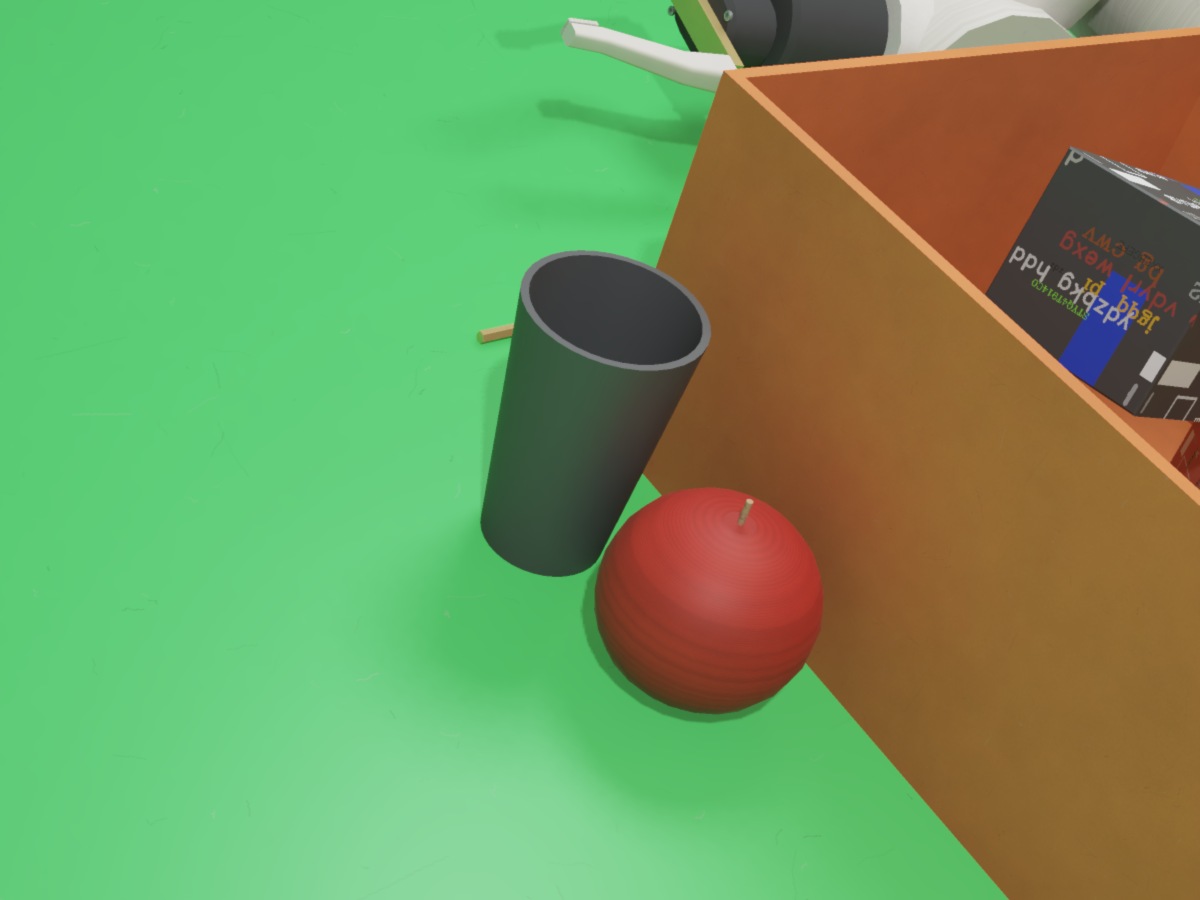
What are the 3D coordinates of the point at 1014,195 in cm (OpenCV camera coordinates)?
(18.3, -11.3, 85.3)

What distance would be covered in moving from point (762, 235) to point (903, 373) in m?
0.082

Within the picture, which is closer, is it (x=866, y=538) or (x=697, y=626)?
(x=697, y=626)

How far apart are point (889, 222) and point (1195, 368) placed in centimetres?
11.6

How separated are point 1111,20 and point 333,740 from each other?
0.639m

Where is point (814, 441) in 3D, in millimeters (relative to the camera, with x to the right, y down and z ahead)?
(78, -3, 697)

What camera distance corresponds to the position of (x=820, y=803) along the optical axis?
2.201 feet

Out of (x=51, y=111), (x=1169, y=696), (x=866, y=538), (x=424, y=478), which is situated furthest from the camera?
(x=51, y=111)

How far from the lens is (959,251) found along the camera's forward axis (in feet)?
2.814

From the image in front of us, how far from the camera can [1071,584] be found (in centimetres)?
61.1

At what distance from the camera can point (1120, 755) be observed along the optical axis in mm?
607

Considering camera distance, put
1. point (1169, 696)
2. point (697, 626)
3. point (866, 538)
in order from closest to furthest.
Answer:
point (1169, 696)
point (697, 626)
point (866, 538)

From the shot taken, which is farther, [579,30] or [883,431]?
[579,30]

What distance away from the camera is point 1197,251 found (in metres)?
0.629

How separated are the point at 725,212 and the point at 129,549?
247mm

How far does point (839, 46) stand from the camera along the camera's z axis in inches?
37.84

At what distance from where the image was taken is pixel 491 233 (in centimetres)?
89.3

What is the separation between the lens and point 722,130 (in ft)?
2.318

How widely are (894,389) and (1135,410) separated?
80mm

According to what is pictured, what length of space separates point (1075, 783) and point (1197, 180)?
0.376m

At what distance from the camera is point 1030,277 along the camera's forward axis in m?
0.666

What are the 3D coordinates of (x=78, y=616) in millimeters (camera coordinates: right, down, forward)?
(-175, 56, 646)

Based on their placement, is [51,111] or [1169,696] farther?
[51,111]
